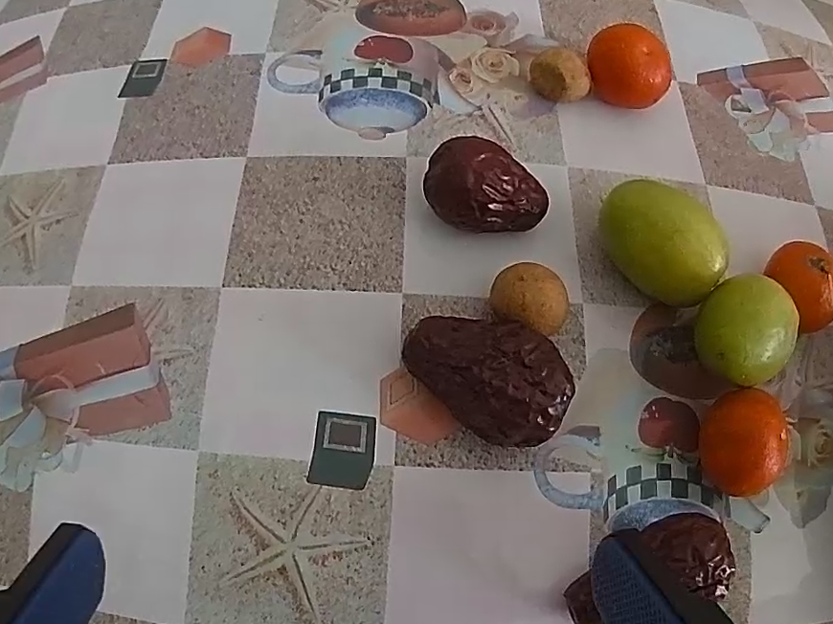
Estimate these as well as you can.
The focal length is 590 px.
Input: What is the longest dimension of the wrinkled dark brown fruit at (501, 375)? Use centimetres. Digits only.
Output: 5.4
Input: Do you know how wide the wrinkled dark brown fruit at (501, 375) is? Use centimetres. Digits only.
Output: 3.5
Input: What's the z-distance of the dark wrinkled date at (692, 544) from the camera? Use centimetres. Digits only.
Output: 14.3
